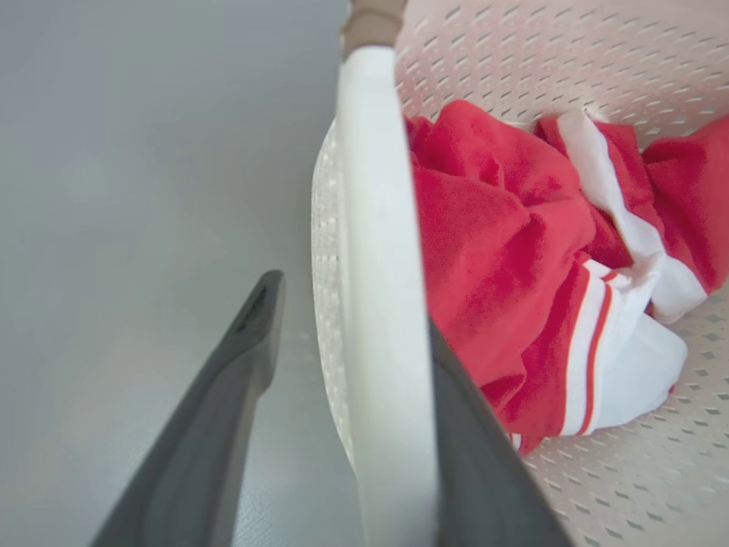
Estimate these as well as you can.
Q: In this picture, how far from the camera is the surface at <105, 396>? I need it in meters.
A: 0.192
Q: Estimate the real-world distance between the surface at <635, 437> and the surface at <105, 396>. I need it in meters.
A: 0.286
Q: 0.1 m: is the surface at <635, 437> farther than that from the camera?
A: Yes
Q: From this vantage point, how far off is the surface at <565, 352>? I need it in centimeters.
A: 15.2
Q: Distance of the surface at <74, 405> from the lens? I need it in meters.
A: 0.186
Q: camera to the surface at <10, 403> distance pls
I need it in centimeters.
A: 17.3
